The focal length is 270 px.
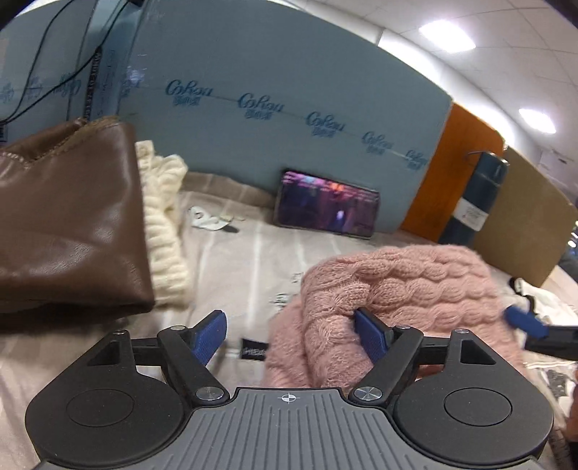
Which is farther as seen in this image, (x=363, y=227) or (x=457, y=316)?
(x=363, y=227)

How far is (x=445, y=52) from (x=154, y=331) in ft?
14.93

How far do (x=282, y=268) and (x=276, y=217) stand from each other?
0.337 feet

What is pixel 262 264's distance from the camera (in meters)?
0.25

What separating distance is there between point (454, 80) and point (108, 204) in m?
4.98

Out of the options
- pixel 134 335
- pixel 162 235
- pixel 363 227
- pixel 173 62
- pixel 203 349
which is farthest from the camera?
pixel 363 227

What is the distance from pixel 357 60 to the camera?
0.916ft

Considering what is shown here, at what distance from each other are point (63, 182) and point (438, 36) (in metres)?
4.10

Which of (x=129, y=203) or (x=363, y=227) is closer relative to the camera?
(x=129, y=203)

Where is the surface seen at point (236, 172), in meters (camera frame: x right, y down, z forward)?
(-0.064, -0.090, 0.319)

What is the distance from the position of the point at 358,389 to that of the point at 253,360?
10.7 centimetres

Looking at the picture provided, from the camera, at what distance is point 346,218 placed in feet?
1.23

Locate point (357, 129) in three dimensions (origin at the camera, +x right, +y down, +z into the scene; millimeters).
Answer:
(92, -157, 333)

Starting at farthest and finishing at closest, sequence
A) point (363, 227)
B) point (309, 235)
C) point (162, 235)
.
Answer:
point (363, 227)
point (309, 235)
point (162, 235)

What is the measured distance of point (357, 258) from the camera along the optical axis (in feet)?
0.49

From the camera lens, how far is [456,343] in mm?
77

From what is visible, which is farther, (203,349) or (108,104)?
(108,104)

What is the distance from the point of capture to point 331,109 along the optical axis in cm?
30.8

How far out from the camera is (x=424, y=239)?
1.662 ft

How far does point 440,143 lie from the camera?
42.7 cm

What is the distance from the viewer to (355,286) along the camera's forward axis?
5.51 inches

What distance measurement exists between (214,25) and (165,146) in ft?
0.50

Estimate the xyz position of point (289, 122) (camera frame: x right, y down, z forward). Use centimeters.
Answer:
(0.0, -15.0, 30.4)
